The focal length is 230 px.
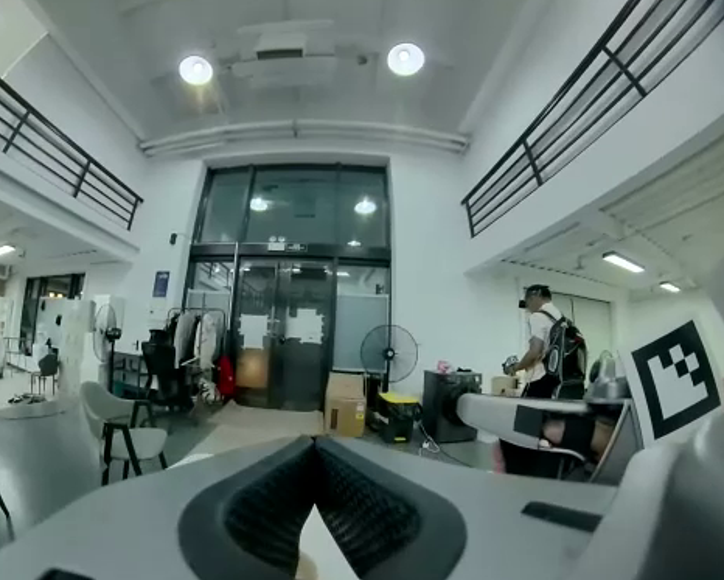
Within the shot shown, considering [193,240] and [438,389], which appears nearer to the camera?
[438,389]

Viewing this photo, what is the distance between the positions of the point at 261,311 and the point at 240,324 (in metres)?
0.448

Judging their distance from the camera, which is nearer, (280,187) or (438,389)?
(438,389)

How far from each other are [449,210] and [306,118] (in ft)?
10.716

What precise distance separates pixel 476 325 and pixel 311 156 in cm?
444.2

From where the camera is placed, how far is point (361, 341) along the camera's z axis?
154.06 inches

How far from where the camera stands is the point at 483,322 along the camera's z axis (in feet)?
13.374

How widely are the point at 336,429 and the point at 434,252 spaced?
3.269 meters

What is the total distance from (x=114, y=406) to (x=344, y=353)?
3.227 meters

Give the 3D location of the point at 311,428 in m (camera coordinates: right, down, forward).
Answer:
(-0.629, 1.863, 2.784)

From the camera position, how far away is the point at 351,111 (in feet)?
13.998

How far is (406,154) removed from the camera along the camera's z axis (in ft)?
15.258

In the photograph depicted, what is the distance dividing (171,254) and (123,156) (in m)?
2.361

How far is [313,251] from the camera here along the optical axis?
4058 millimetres

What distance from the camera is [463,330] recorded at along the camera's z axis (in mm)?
3979

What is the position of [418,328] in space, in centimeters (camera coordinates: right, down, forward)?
(93.6, 61.9, 385.3)

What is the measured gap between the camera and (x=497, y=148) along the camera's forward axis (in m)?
3.552

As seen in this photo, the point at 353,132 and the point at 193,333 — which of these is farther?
the point at 353,132

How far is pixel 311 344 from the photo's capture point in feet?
12.277

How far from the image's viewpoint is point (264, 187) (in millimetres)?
4439

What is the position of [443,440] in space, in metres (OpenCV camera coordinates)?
(1.133, 1.901, 2.694)
